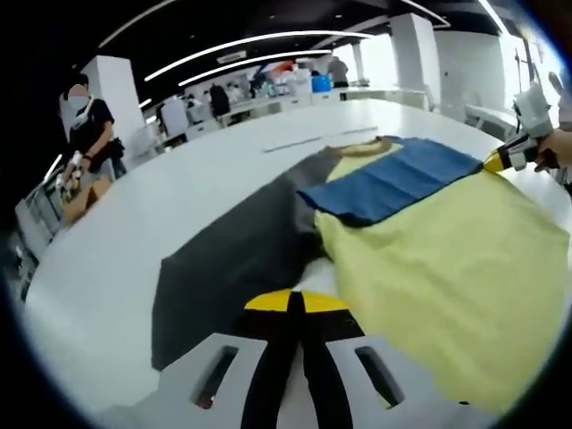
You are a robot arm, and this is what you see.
**How far is the blue container at pixel 320,83 away from the surface at 158,273? I need it in cm. No need to be exact.**
258 cm

**Let me know the depth of the blue container at pixel 320,83. I need it in cm. No need to be exact.**
204 cm

**Distance of the surface at 453,183 from the lens? I need it in cm. No need to be exact.**
19 cm

**Who's farther from the camera here, the surface at 369,172 or the surface at 180,178?**
the surface at 180,178

**How far back from the lens is the surface at 209,223? I need it in cm. No need to be exact.**
22 cm

**Find the distance between the surface at 270,56 and the camera. I need it in cm. No need to be exact.**
439 cm

